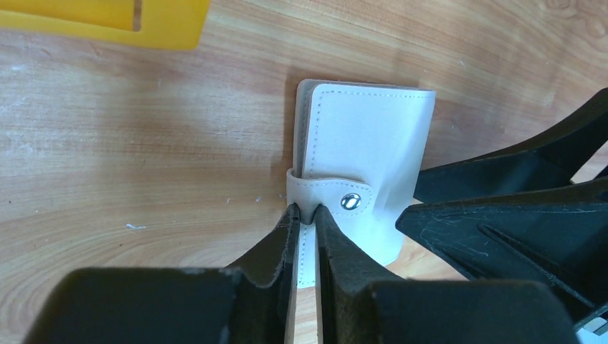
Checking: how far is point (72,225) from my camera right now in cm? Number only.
11.1

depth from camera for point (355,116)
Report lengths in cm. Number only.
14.0

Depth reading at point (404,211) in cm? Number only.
15.1

